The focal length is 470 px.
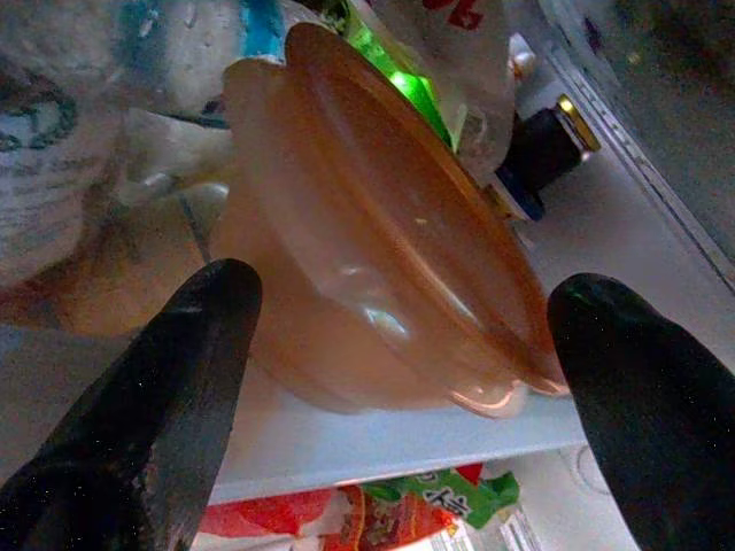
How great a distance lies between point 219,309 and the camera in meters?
0.08

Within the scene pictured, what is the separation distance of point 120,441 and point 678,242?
48.9 cm

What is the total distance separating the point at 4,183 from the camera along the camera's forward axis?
0.396 feet

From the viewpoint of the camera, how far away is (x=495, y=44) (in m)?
0.28

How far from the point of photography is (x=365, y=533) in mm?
411

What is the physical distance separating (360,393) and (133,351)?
0.08 m

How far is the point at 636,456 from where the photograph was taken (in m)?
0.07

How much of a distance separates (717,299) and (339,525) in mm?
373

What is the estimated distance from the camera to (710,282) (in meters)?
0.41

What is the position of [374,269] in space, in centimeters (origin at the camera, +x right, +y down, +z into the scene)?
(0.1, -0.1, 9.6)

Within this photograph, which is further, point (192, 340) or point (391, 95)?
point (391, 95)

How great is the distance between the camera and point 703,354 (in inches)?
2.70

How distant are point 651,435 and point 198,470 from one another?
0.221 ft

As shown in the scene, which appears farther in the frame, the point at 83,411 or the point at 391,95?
the point at 391,95

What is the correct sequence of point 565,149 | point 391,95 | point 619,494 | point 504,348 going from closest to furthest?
1. point 619,494
2. point 504,348
3. point 391,95
4. point 565,149

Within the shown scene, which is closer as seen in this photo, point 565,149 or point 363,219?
point 363,219

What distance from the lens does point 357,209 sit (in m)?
0.10

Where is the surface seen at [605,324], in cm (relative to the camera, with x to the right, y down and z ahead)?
(4.1, 0.9, 8.1)

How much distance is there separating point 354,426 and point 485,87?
21.6 cm

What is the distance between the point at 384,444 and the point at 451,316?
91mm

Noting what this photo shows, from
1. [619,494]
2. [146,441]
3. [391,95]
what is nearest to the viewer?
[146,441]

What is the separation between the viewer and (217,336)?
74 millimetres

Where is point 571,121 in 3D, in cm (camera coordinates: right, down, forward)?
(19.0, -14.6, 44.3)
